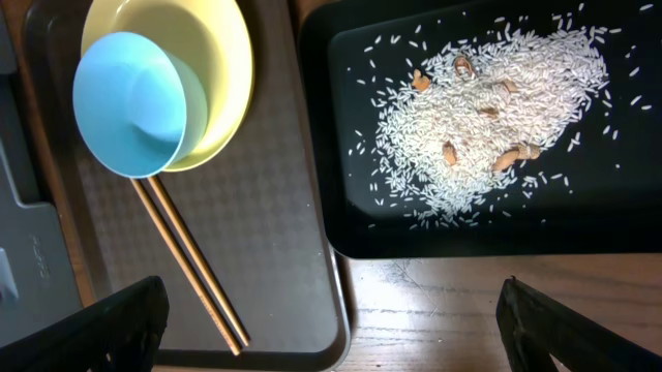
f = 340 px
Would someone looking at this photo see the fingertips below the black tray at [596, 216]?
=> Yes.
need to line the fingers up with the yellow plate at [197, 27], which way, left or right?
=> Left.
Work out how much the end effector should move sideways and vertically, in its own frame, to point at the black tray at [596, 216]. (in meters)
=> 0.194 m to the right / 0.050 m down.
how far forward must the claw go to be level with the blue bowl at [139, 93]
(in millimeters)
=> 261 mm.
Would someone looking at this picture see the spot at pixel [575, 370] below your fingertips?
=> Yes.
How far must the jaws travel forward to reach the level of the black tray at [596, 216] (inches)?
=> 5.5 in.
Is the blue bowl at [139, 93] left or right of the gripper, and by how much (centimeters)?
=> 18.7 cm to the left.
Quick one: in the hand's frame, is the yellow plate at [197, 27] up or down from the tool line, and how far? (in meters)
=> 0.075 m up.
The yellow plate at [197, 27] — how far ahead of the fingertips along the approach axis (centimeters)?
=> 25.9 cm.
